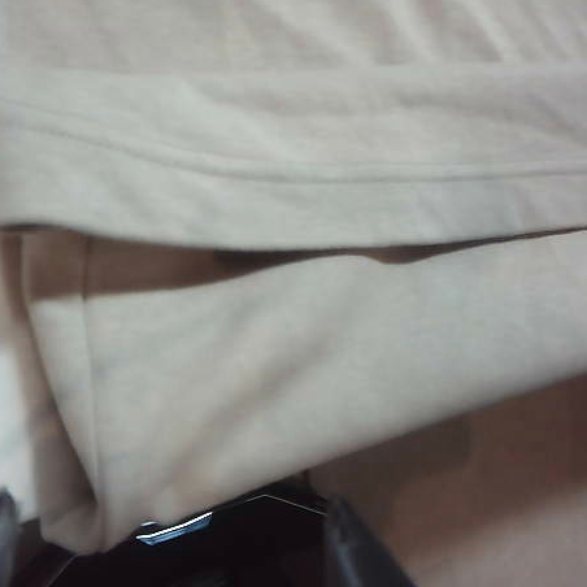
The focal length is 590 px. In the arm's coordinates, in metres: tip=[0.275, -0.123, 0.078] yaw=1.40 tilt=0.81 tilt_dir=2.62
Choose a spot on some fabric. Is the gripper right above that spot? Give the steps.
Fabric: pixel (188, 125)
Going straight down, the gripper lands at: (118, 485)
Offset right in the image ≈ 0.014 m
Offset up in the image ≈ 0.095 m
Image right, in the arm's axes = (cos(yaw), sin(yaw)) = (cos(1.40), sin(1.40)) = (0.170, 0.985)
Image up, in the arm's axes = (-sin(yaw), cos(yaw)) = (-0.985, 0.170)
Move = offset right · image right + offset up · image up = 0.014 · (0.170, 0.985) + 0.095 · (-0.985, 0.170) = (-0.091, 0.030) m
New position = tip + move = (0.275, -0.123) + (-0.091, 0.030) = (0.184, -0.093) m
Length of the move = √((-0.091)² + 0.030²) = 0.096 m
Lined up (within 0.02 m)? 0.096 ≥ 0.02, so no
